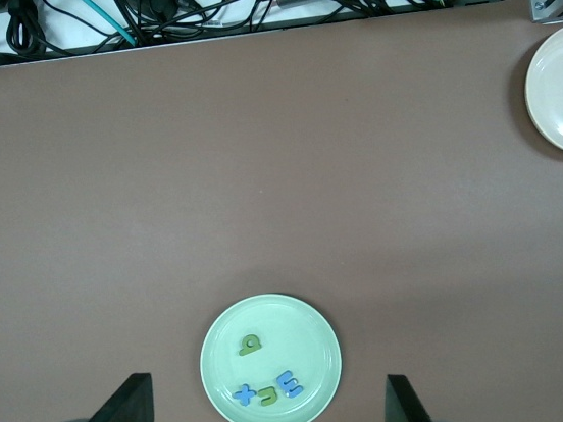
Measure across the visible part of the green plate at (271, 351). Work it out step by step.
Physical size ≈ 20.1 cm
Edges: (200, 364), (341, 364)
Apparent size = 341 − 200 = 141 px
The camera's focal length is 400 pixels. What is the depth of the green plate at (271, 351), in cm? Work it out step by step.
Distance = focal length × physical size ÷ apparent size = 400 × 20.1 ÷ 141 = 57.0 cm
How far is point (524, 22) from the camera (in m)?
0.60
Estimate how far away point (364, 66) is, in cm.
59.8
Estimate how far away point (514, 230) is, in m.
0.60
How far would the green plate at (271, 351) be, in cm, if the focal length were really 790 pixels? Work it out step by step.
Distance = focal length × physical size ÷ apparent size = 790 × 20.1 ÷ 141 = 112.6 cm
